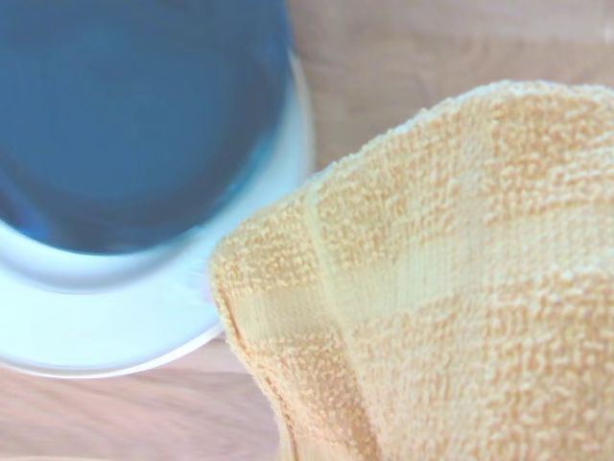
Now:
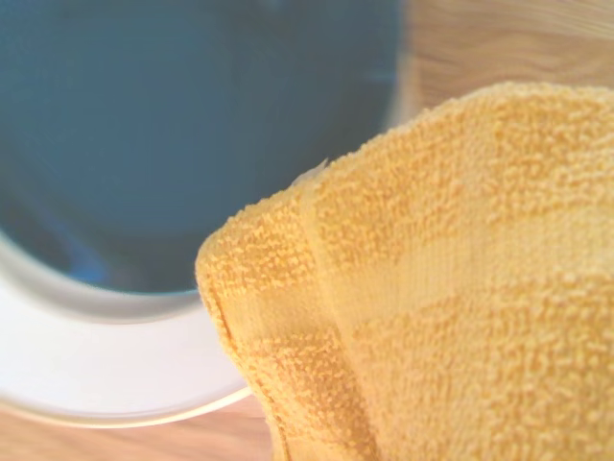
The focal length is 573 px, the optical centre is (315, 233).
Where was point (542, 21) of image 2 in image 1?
[415, 20]
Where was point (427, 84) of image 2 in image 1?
[317, 79]
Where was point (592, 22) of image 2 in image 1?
[460, 18]
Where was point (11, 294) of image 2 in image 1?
out of view
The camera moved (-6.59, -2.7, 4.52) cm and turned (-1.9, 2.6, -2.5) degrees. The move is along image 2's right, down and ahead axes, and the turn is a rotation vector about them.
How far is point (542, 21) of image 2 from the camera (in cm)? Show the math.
In image 1: (415, 20)
Lens distortion: small
With the camera's turn undone = (415, 20) rotated by (1.9, -2.6, 2.5) degrees = (399, 4)
Parallax in x = 399 - 542 = -143 px
Pixels from centre = 399 - 315 = 84 px
Depth = (focal length × move right - pixels from centre × move ahead) / parallax = (573 × (-6.59) - 84 × 4.52) / (-143) = (-3776.07 - 379.68) / (-143) = -4155.75 / (-143) = 29.1 cm
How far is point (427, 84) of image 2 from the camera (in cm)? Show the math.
In image 1: (317, 79)
Lens distortion: small
With the camera's turn undone = (317, 79) rotated by (1.9, -2.6, 2.5) degrees = (298, 58)
Parallax in x = 298 - 427 = -129 px
Pixels from centre = 298 - 315 = -17 px
Depth = (focal length × move right - pixels from centre × move ahead) / parallax = (573 × (-6.59) - (-17) × 4.52) / (-129) = (-3776.07 - (-76.84)) / (-129) = -3699.23 / (-129) = 28.7 cm
